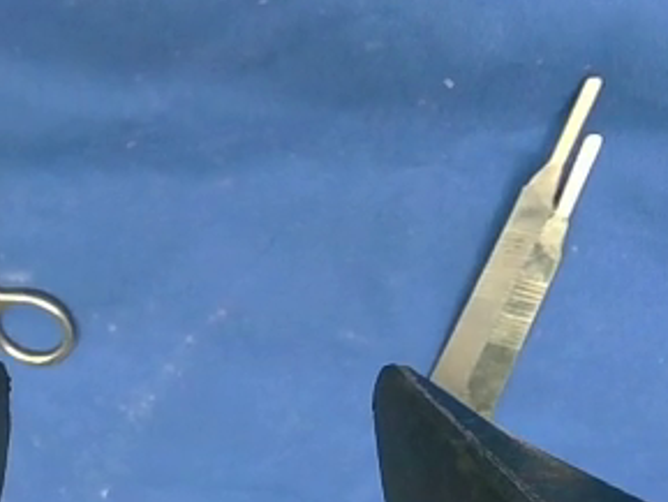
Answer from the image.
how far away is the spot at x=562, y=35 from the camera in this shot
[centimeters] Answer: 21.5 cm.
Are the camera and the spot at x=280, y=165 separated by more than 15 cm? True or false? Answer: True.
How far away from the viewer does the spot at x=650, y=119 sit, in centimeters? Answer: 22.7 cm.
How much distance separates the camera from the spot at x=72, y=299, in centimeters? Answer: 25.6 cm.
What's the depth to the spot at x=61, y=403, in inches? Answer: 10.9 in.
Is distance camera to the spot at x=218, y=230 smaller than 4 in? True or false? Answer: False.
